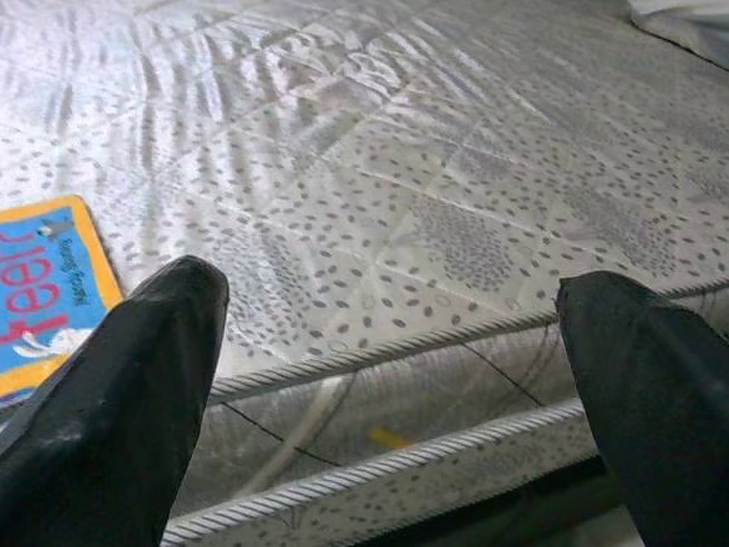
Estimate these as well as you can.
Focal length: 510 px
### Camera distance of the spot at 528,462 (cm)?
41.5 cm

### Camera distance of the spot at 461,451 (cm)?
34.6 cm

### Camera distance of the spot at 646,90 (cm)?
67.8 cm

### Camera distance of the spot at 54,180 (cm)?
38.2 cm

### Camera distance of the spot at 520,257 (cm)?
38.2 cm

### Camera distance of the spot at 171,16 (cm)?
66.7 cm

### Give me the depth of the spot at 689,504. Give it in cm.
6.8 cm

